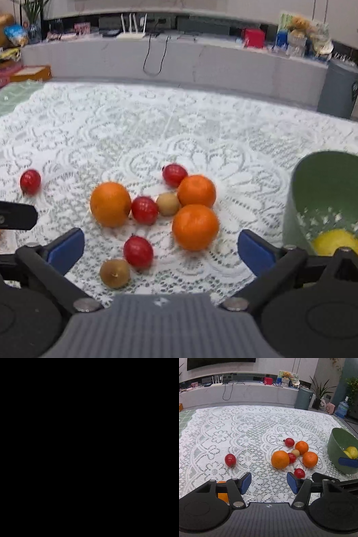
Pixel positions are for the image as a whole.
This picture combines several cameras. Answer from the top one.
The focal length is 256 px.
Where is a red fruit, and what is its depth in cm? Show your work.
Location: (138, 252)
Endpoints: (126, 240), (151, 265)
Apparent size = √((151 − 126)² + (265 − 240)²) = 35 px
Real size ≈ 3.3 cm
Distance from the camera = focal length × real size ÷ apparent size = 256 × 3.3 ÷ 35 = 24.1 cm
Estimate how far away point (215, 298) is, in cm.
20.8
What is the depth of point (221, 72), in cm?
160.3
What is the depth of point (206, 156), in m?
0.374
